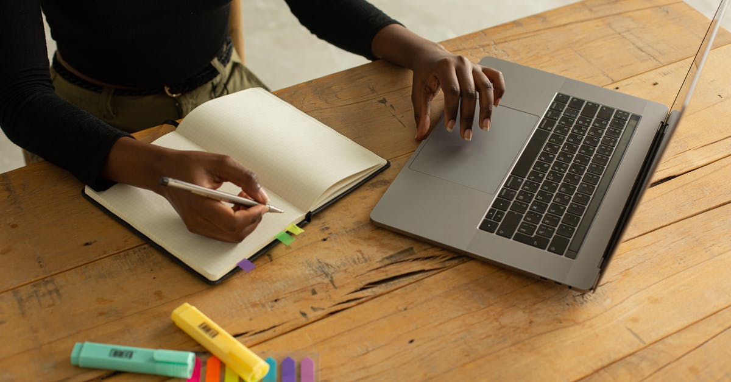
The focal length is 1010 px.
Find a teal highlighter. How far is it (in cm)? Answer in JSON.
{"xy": [134, 360], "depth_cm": 94.1}
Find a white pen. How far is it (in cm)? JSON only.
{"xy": [212, 194], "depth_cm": 100.4}
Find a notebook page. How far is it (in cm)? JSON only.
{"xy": [175, 230], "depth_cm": 105.6}
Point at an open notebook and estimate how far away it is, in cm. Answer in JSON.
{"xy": [262, 149], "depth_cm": 113.2}
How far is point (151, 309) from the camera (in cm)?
99.5
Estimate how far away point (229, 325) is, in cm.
98.6
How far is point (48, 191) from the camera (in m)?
1.107
